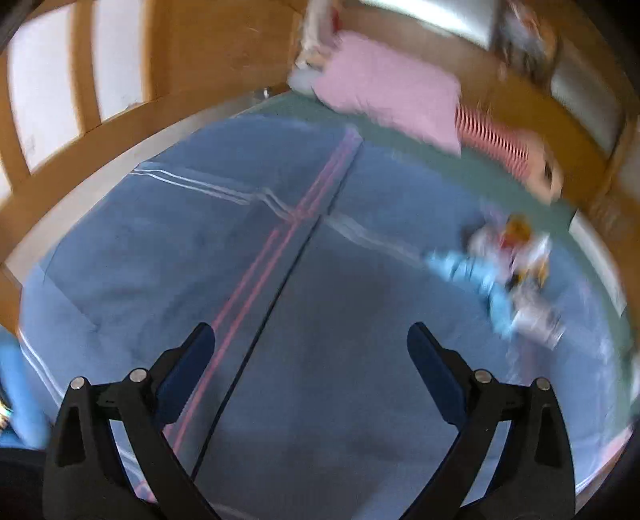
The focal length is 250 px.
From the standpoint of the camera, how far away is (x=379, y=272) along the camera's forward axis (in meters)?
0.248

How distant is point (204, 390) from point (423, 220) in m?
0.337

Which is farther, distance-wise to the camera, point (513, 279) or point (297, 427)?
point (513, 279)

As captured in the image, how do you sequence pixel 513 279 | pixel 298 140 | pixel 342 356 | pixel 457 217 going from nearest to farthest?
pixel 342 356, pixel 513 279, pixel 457 217, pixel 298 140

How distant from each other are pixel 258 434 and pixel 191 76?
1.904ft

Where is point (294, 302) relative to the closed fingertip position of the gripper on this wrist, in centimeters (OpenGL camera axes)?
(-1.4, -0.3, -7.9)

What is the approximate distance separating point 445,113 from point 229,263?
81.0 centimetres

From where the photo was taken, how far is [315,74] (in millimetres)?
621

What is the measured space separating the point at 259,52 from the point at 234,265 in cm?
66.6

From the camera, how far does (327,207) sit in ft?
0.990

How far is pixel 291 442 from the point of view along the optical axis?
0.133 metres

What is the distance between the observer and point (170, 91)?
333 mm

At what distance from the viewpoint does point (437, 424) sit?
150 millimetres

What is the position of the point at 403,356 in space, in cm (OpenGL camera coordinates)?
(8.0, -8.5, -19.0)

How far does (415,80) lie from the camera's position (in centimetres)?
60.9

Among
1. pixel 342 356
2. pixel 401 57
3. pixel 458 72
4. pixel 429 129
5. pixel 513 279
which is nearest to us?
pixel 342 356

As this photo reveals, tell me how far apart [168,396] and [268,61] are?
2.733 ft

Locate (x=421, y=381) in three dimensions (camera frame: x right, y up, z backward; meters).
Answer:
(0.095, -0.106, -0.176)

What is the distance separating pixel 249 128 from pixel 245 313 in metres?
0.391

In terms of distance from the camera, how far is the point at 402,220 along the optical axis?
317mm

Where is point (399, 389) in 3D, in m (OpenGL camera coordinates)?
(0.072, -0.107, -0.170)

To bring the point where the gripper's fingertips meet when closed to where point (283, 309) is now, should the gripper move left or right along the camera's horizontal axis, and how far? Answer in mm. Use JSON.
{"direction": "left", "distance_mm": 22}

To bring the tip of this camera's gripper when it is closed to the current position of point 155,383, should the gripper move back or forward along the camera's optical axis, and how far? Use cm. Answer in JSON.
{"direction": "back", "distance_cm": 6.9}

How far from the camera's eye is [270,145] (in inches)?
15.32

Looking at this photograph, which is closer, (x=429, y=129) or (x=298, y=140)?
(x=298, y=140)

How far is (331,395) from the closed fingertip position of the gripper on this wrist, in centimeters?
7.5

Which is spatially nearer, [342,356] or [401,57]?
[342,356]
